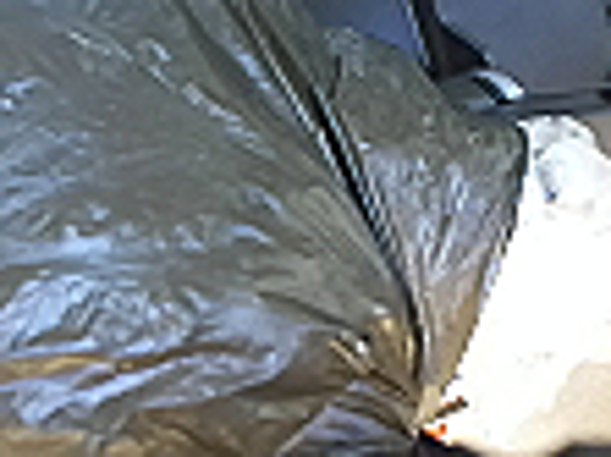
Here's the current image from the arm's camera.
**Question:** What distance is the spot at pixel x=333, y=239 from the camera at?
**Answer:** approx. 5.0 inches

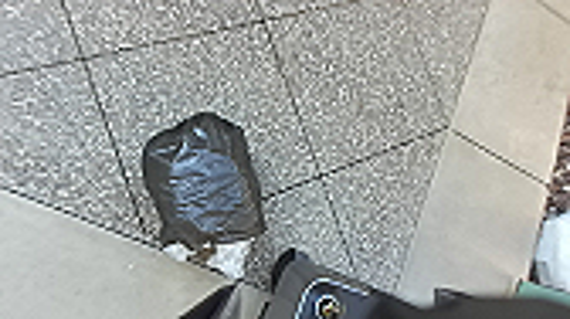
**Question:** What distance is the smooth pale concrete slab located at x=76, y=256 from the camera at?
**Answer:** approx. 32.3 inches

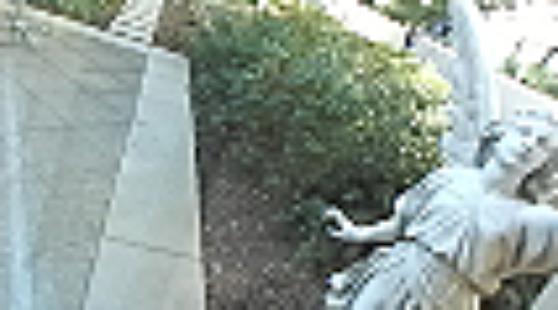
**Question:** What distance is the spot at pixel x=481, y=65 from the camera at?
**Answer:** approx. 53.2 inches

